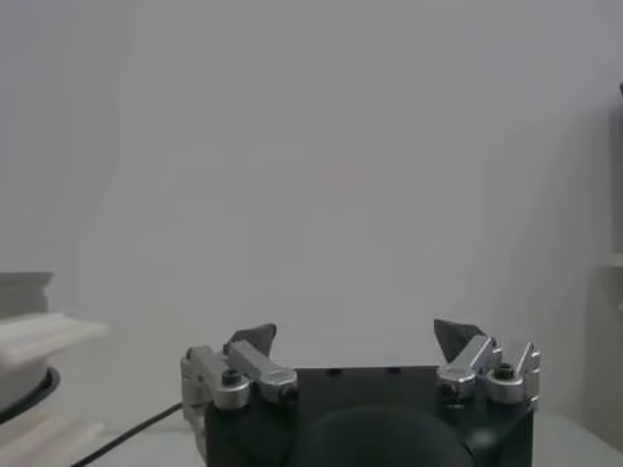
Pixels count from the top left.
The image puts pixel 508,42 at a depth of 622 mm.
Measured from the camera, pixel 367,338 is 585 mm away.
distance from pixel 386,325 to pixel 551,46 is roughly 501 mm
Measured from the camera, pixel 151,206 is 598 mm away.
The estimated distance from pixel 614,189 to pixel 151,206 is 687 mm.
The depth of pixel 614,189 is 603 mm.
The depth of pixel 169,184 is 601 mm.
